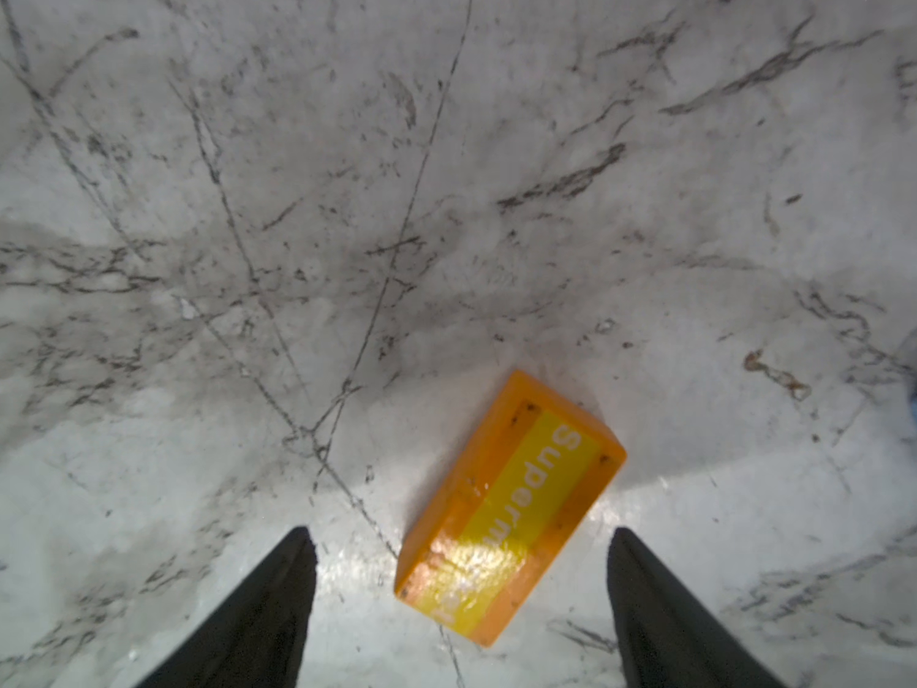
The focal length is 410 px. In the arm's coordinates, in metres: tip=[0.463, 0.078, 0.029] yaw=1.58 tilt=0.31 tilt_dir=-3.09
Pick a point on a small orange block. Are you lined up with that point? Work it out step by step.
Small orange block: at (539, 462)
Where the gripper would land: (458, 551)
Error right in the picture ≈ 0.018 m
Error up in the picture ≈ 0.021 m
Picture right, in the arm's axes = (cos(yaw), sin(yaw)) = (cos(1.58), sin(1.58)) = (-0.009, 1.000)
Picture up, in the arm's axes = (-sin(yaw), cos(yaw)) = (-1.000, -0.009)
Move = error right × picture right + error up × picture up = 0.018 × (-0.009, 1.000) + 0.021 × (-1.000, -0.009) = (-0.021, 0.018) m
Target = tip + move = (0.463, 0.078) + (-0.021, 0.018) = (0.442, 0.096) m
Distance to move = √((-0.021)² + 0.018²) = 0.028 m
Lined up (within 0.02 m)? 0.028 ≥ 0.02, so no
